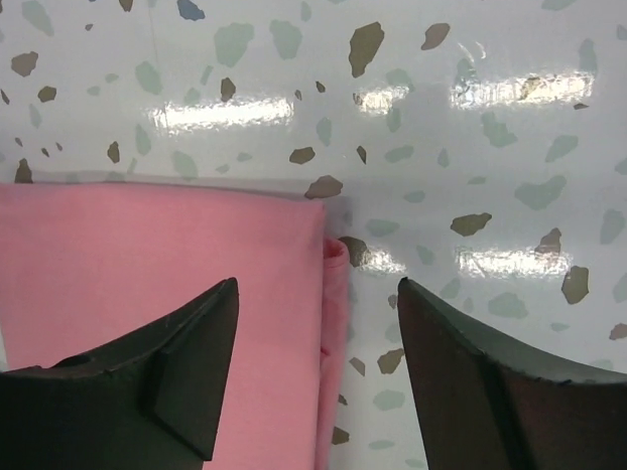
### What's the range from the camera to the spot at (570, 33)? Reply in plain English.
Close to 166 millimeters.

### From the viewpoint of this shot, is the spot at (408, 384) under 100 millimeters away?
No.

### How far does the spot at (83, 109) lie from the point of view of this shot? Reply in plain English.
It's 232 millimeters away.

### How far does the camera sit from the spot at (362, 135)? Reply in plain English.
It's 199 millimeters away.

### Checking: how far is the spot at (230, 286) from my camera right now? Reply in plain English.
Roughly 137 millimeters from the viewpoint.

